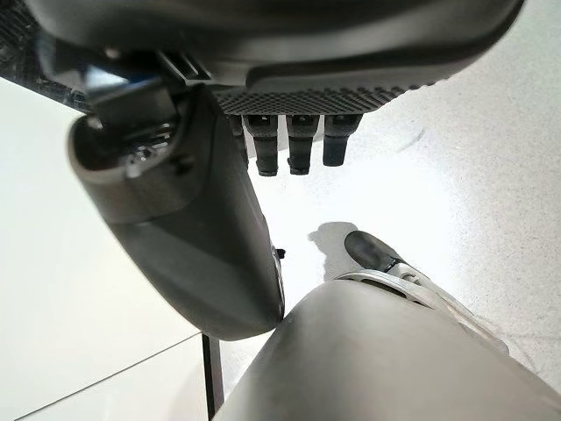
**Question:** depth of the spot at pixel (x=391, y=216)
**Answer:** 23.8 inches

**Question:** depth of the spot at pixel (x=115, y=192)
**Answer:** 1.8 inches

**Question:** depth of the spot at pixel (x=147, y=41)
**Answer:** 1.8 inches

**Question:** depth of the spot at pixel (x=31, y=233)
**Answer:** 14.8 inches

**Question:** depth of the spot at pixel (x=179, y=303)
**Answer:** 2.7 inches

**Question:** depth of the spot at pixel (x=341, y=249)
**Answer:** 24.9 inches

